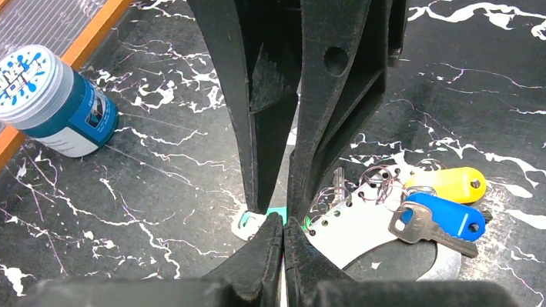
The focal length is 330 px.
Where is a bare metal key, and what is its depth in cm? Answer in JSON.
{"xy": [422, 228], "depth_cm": 20.0}
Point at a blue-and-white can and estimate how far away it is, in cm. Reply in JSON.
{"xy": [36, 95], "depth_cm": 23.1}
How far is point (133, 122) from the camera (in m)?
0.294
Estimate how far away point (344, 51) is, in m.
0.103
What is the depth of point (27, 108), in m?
0.231
